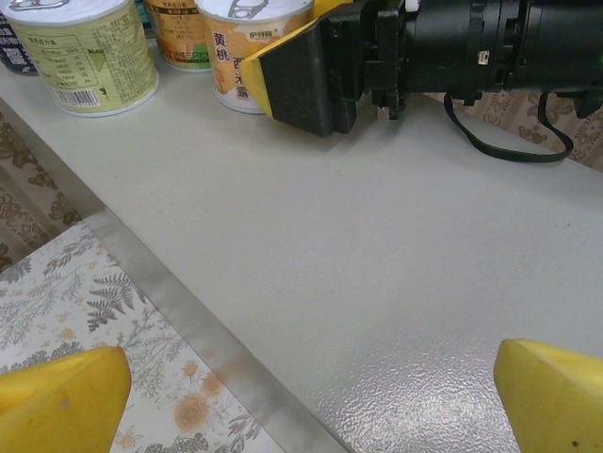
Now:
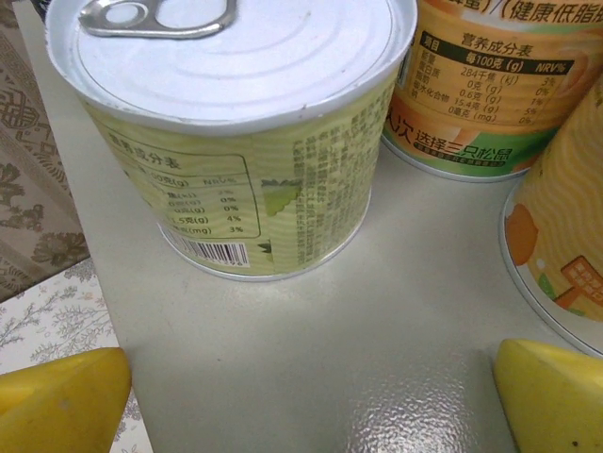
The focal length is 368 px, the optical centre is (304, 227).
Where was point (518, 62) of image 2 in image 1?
[185, 10]
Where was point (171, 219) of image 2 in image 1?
[59, 78]
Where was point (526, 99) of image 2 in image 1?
[198, 25]
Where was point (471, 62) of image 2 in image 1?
[171, 13]
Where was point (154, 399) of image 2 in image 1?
[64, 153]
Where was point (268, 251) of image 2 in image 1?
[105, 93]
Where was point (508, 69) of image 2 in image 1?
[184, 13]
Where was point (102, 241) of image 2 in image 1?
[30, 117]
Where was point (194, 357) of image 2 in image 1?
[80, 140]
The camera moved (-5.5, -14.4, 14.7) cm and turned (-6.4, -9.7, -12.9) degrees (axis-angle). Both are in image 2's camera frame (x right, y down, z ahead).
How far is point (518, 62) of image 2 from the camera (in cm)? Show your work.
Same point in image 1: (185, 10)
Lens distortion: small
Without the rotation = (185, 10) rotated by (6.4, 9.7, 12.9) degrees = (302, -57)
Disparity in x = 302 − 518 = -216 px
Pixels from centre = 302 − 304 = -2 px
Depth = (focal length × move right − pixels from centre × move ahead) ÷ disparity = (368 × (-5.5) − (-2) × 14.7) ÷ (-216) = (-2024 − (-29.4)) ÷ (-216) = -1994.6 ÷ (-216) = 9.2 cm
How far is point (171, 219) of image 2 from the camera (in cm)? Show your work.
Same point in image 1: (59, 78)
Lens distortion: small
Without the rotation = (59, 78) rotated by (6.4, 9.7, 12.9) degrees = (170, -1)
Disparity in y = -1 − 219 = -220 px
Pixels from centre = -1 − 227 = -228 px
Depth = (focal length × move down − pixels from centre × move ahead) ÷ disparity = (368 × (-14.4) − (-228) × 14.7) ÷ (-220) = (-5299.2 − (-3351.6)) ÷ (-220) = -1947.6 ÷ (-220) = 8.9 cm
